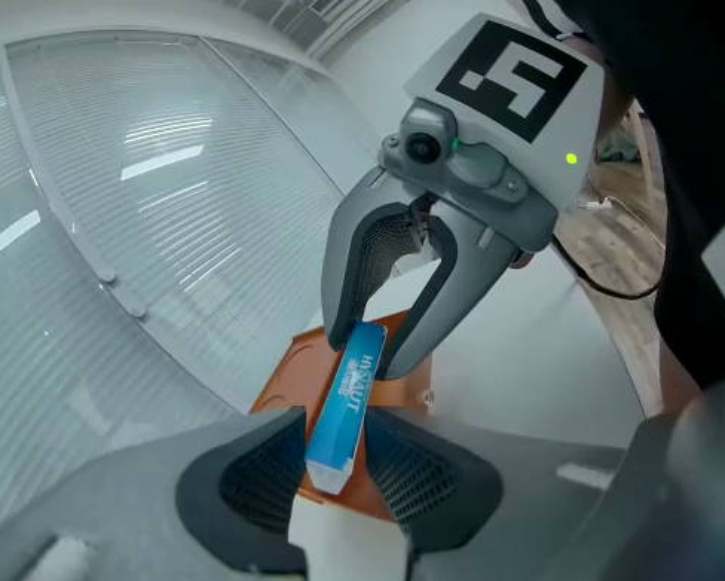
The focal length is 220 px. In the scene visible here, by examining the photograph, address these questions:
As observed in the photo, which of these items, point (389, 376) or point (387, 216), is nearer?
point (389, 376)

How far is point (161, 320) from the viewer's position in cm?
36.7

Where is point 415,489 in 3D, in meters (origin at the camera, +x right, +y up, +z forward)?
(0.021, -0.070, 0.063)

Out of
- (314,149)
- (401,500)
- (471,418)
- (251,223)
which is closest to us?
(401,500)

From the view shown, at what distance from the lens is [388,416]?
9.0 centimetres

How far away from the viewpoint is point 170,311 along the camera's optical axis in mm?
389

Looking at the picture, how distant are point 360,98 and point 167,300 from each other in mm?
3338

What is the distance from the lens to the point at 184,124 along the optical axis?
527mm

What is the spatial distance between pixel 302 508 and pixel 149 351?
0.426 m

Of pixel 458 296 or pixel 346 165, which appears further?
pixel 346 165

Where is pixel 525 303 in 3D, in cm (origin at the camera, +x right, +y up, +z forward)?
(21.1, -1.5, 26.2)

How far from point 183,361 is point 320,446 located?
0.479 m

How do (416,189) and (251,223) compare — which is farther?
(251,223)

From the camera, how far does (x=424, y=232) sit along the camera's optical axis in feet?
0.507

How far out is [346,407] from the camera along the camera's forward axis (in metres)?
0.096

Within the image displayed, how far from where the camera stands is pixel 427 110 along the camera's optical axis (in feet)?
0.315

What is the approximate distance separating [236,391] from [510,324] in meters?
0.553

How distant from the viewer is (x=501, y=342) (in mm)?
245

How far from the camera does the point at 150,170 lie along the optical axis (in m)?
0.413

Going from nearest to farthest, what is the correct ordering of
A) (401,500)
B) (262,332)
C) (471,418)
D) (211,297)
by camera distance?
(401,500), (471,418), (211,297), (262,332)

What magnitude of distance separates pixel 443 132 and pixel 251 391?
59.2cm

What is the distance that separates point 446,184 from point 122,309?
581mm

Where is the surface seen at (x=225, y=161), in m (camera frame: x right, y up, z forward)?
(-0.461, 0.459, 0.629)
